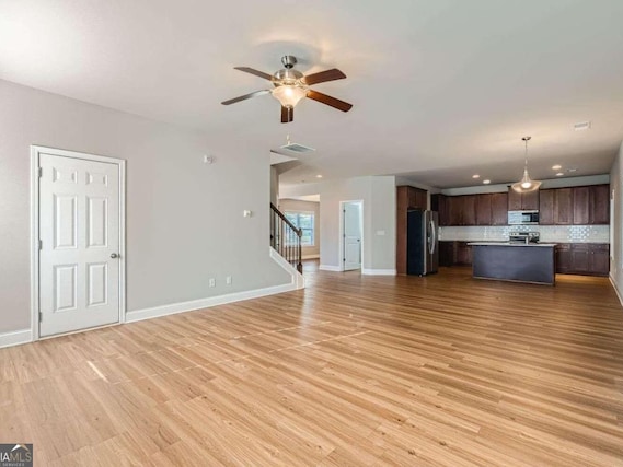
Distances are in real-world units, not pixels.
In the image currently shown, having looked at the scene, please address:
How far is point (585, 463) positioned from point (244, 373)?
7.45 ft

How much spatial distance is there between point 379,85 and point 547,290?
225 inches

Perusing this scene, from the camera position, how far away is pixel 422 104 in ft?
12.8

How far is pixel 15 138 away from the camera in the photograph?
3435 millimetres

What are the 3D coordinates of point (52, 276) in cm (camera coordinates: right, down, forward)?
(-296, 49, 368)

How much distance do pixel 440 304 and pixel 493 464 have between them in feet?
12.4

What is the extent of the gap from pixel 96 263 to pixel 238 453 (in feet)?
10.9

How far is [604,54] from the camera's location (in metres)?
2.77

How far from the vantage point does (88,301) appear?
3959 millimetres

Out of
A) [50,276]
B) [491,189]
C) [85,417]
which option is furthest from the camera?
[491,189]

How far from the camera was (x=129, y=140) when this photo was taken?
14.1 ft

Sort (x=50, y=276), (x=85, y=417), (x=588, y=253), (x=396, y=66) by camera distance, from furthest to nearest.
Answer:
1. (x=588, y=253)
2. (x=50, y=276)
3. (x=396, y=66)
4. (x=85, y=417)

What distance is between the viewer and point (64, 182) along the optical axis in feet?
12.4

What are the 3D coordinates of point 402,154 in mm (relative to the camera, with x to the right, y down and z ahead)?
(1828, -1583, 6460)

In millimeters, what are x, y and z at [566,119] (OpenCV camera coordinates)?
(3498, -1560, 4392)

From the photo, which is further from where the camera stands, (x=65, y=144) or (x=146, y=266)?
(x=146, y=266)

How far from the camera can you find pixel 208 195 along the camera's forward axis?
16.8 ft

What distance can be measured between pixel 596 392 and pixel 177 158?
207 inches

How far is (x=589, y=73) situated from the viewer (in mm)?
3129

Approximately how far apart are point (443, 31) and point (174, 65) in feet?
7.78

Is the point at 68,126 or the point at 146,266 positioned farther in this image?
the point at 146,266

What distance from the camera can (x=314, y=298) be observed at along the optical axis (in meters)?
5.78

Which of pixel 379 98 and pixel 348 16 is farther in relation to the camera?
pixel 379 98
